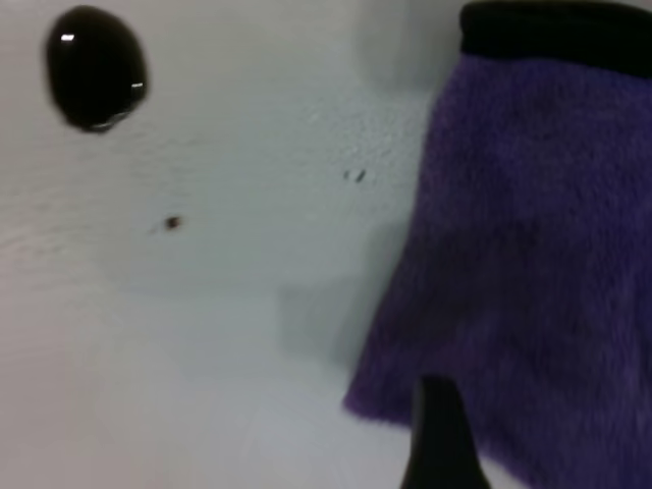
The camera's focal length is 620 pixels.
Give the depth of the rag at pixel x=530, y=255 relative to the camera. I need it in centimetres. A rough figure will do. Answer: 17cm
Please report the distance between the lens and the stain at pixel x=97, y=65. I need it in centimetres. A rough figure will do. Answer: 17cm
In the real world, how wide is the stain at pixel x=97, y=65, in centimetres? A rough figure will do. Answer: 3cm
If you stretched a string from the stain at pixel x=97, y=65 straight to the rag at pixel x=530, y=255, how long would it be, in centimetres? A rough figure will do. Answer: 13cm
